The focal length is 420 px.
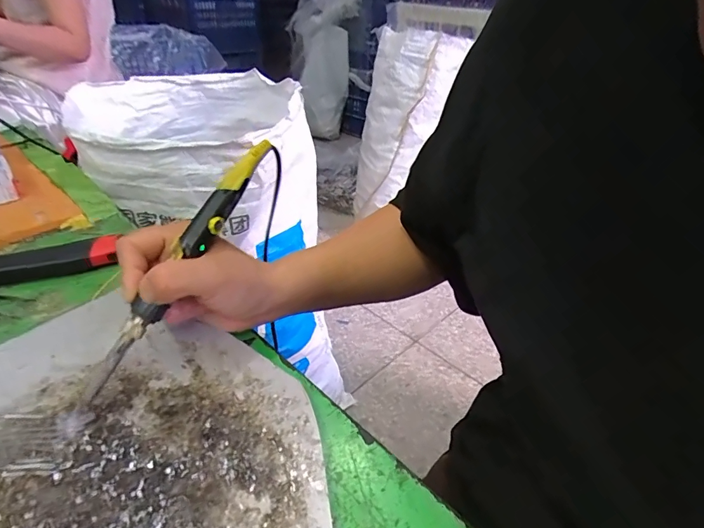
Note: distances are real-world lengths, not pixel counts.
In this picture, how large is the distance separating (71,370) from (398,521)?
0.759 feet

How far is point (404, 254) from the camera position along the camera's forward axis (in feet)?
1.196

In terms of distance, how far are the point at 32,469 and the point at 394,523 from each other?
195 millimetres

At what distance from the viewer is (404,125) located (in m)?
1.443

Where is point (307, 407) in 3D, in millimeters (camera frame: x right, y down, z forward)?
(-28, 89, 263)

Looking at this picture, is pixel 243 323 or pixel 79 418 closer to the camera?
pixel 79 418

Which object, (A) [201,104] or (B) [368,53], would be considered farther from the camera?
(B) [368,53]

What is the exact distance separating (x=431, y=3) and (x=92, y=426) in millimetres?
1698

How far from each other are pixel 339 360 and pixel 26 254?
93.6 centimetres

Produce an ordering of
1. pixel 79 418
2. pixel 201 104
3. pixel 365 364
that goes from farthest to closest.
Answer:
1. pixel 365 364
2. pixel 201 104
3. pixel 79 418

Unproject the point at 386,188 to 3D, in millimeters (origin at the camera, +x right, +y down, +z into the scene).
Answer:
(126, -278, 1553)

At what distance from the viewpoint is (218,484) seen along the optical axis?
0.223 meters

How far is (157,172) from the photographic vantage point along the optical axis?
0.503m

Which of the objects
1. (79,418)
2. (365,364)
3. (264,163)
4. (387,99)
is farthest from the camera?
(387,99)

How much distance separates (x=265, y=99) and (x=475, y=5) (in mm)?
1069

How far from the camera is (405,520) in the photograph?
22.1 cm

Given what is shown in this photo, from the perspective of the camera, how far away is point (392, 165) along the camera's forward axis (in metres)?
1.506

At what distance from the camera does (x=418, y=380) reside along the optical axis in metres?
1.181

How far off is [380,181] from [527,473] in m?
1.343

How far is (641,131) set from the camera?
0.715 feet

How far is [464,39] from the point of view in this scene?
4.568 ft

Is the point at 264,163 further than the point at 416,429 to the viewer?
No

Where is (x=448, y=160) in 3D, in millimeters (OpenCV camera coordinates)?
(57, -61, 249)
